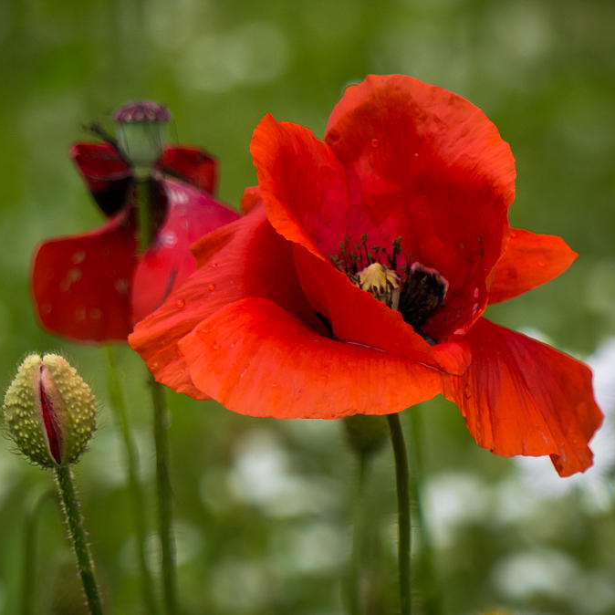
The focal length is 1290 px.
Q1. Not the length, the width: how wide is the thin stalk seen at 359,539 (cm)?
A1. Approximately 0.3 centimetres.

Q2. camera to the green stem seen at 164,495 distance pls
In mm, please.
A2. Approximately 241 millimetres.

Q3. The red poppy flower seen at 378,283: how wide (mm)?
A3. Approximately 68 millimetres.

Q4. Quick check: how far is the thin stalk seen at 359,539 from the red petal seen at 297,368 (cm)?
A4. Approximately 8.1 centimetres.

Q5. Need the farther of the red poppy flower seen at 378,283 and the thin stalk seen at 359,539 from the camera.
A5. The thin stalk.

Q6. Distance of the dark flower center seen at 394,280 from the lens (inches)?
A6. Approximately 9.1 inches.

